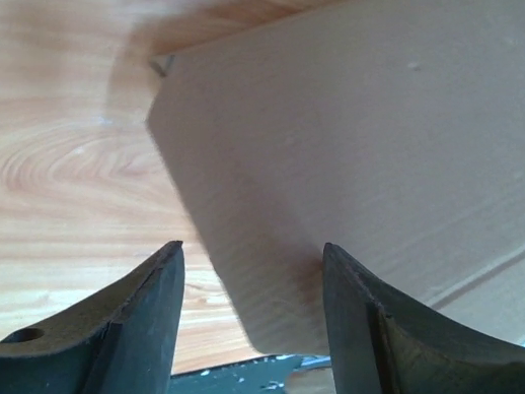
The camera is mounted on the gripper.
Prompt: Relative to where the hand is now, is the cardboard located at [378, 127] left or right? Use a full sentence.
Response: In this image, the cardboard located at [378, 127] sits on the gripper's right.

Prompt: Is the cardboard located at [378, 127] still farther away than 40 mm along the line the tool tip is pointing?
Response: Yes.

